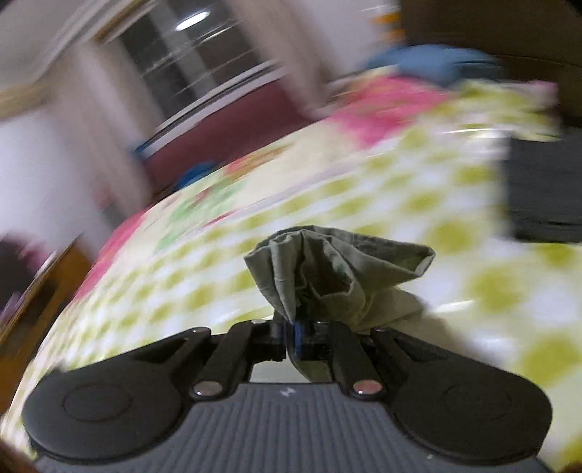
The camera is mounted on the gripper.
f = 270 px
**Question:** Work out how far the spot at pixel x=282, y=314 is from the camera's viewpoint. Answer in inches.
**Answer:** The camera is separated from the spot at pixel x=282, y=314 by 4.2 in.

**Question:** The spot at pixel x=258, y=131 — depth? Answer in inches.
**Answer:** The spot at pixel x=258, y=131 has a depth from the camera of 79.0 in.

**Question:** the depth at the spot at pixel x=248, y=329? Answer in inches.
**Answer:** The spot at pixel x=248, y=329 appears at a camera distance of 3.5 in.

